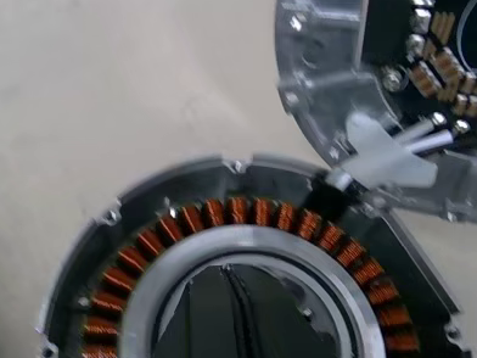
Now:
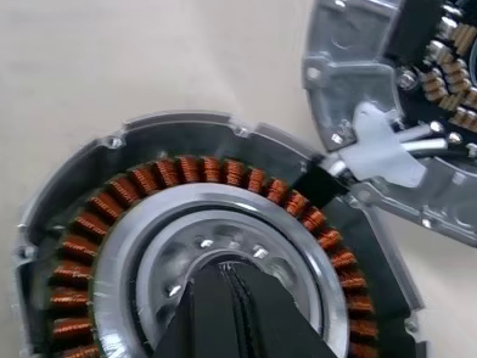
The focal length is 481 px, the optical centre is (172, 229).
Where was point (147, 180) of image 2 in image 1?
[153, 242]
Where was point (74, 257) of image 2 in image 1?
[97, 340]
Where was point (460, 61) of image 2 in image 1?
[446, 50]
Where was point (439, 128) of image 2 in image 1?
[443, 119]
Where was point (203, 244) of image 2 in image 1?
hidden
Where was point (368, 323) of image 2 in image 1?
[406, 337]
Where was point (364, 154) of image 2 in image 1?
[367, 163]
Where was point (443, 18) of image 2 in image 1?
[417, 11]
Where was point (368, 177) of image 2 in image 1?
[377, 184]
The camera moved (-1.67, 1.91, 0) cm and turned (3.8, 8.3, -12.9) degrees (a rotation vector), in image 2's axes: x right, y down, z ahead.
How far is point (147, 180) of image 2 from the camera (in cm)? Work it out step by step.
Same point in image 1: (153, 242)
Lens distortion: small
Corrected for the turn = (153, 242) rotated by (-3.8, -8.3, 12.9) degrees = (77, 262)
Parallax in y = 262 - 180 = 82 px
Pixels from centre = 262 - 229 = 33 px
Depth = (focal length · move down - pixels from centre · move ahead) / parallax = (481 · 1.91 - 33 · 0) / 82 = (918.71 - 0) / 82 = 918.71 / 82 = 11.2 cm
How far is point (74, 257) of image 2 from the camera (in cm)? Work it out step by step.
Same point in image 1: (97, 340)
Lens distortion: small
Corrected for the turn = (97, 340) rotated by (-3.8, -8.3, 12.9) degrees = (-6, 350)
Parallax in y = 350 - 257 = 93 px
Pixels from centre = 350 - 229 = 121 px
Depth = (focal length · move down - pixels from centre · move ahead) / parallax = (481 · 1.91 - 121 · 0) / 93 = (918.71 - 0) / 93 = 918.71 / 93 = 9.9 cm
